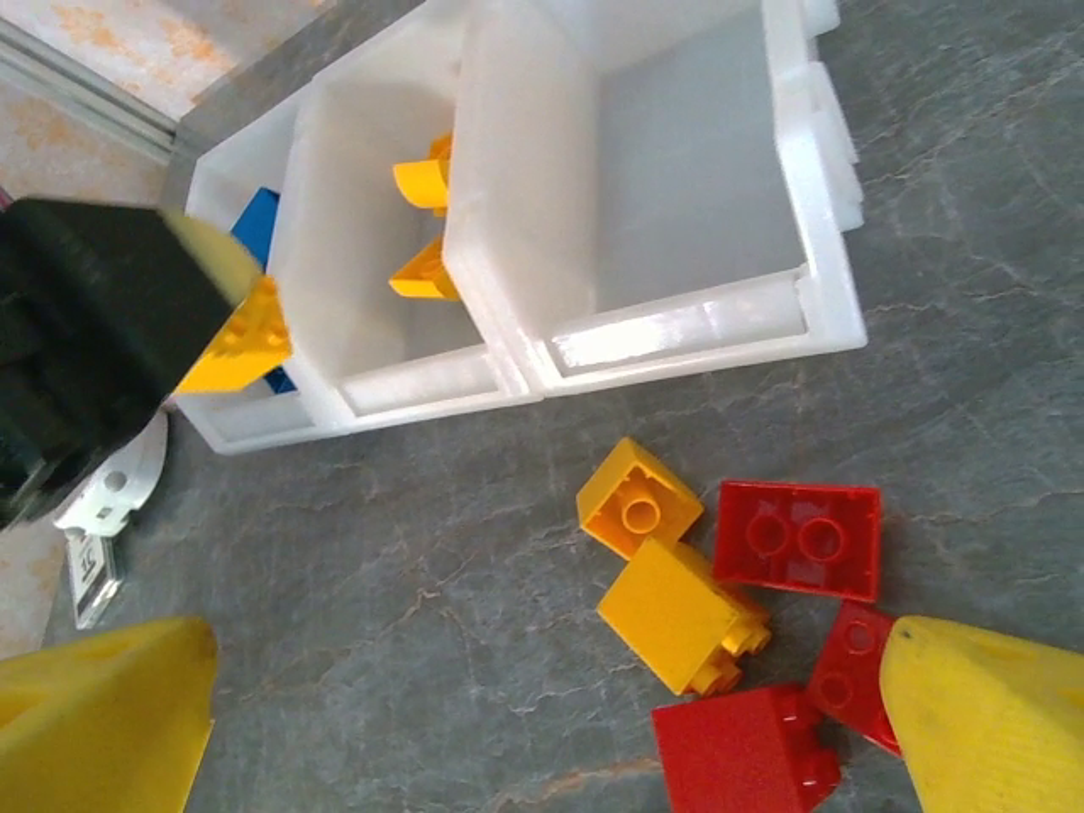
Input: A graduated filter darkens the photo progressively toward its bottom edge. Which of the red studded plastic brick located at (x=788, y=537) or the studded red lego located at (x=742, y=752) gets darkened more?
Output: the studded red lego
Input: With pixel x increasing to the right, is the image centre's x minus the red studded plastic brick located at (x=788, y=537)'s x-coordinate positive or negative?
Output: negative
